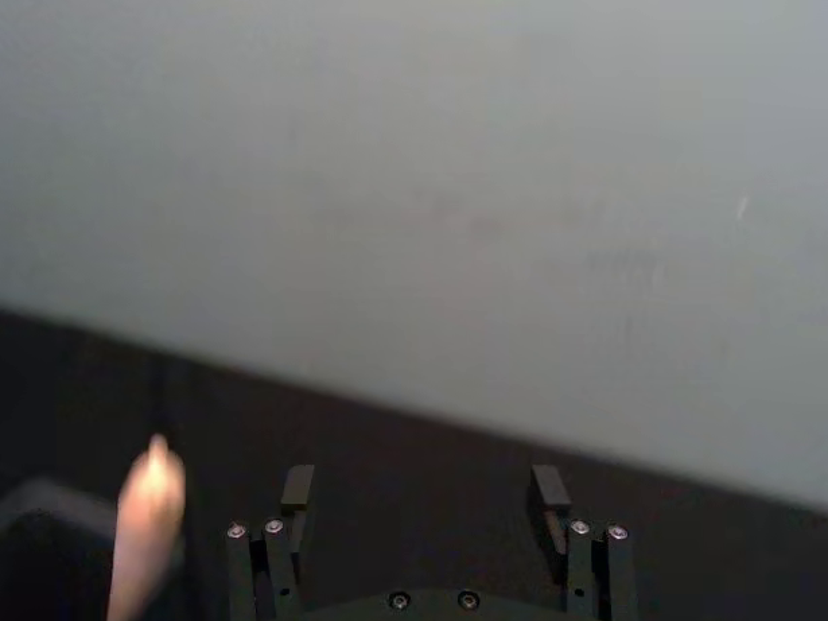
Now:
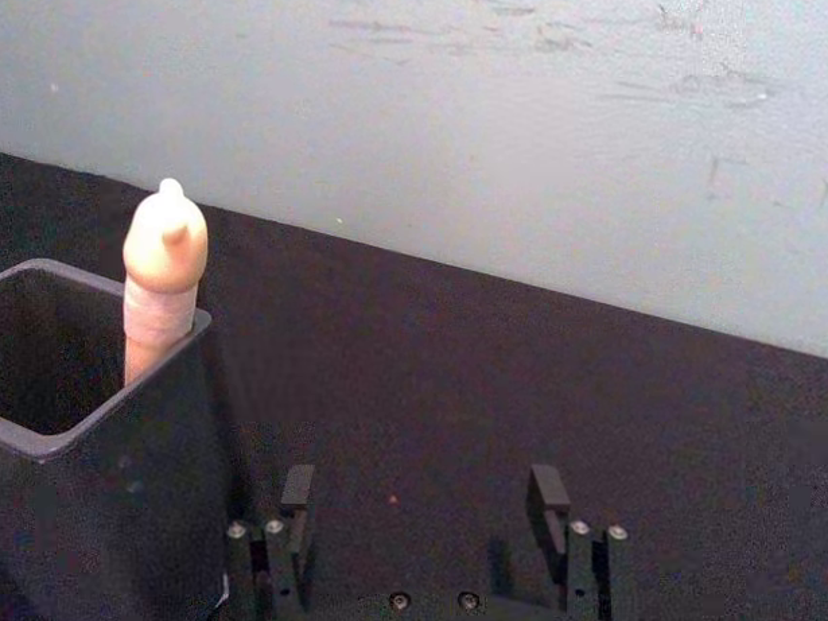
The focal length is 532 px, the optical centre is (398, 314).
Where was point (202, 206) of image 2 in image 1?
[166, 356]
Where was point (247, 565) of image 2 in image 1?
on the gripper
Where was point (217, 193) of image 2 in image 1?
[180, 343]
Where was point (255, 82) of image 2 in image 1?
[218, 251]
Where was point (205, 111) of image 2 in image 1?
[171, 272]
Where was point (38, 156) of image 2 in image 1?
[7, 306]
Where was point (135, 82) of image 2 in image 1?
[107, 247]
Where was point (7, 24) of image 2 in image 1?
out of view
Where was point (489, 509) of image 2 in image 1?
out of view
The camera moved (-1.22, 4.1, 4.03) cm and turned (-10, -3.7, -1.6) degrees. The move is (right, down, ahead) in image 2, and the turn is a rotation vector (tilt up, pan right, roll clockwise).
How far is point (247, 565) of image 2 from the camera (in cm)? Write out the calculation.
Same point in image 1: it moves with the camera, so can't triangulate
Depth by eye ≈ 12.4 cm
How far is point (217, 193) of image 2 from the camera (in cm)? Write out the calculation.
Same point in image 1: (180, 343)
Lens distortion: small
With the camera's turn undone = (180, 343) rotated by (10, 3.7, 1.6) degrees = (218, 245)
Parallax in y = 245 - 193 = 52 px
Pixels from centre = 245 - 314 = -69 px
Depth = (focal length * move down - pixels from centre * move ahead) / parallax = (532 * 4.1 - (-69) * 4.03) / 52 = (2181.2 - (-278.07)) / 52 = 2459.27 / 52 = 47.3 cm
